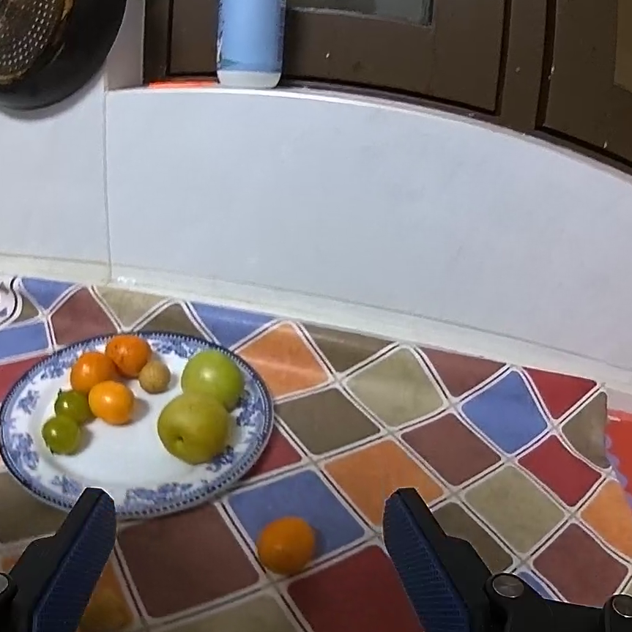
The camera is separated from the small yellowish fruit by 195 millimetres.
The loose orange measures 34 millimetres across.
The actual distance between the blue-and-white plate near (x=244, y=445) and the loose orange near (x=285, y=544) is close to 95 millimetres.
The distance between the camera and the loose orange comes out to 237 millimetres.
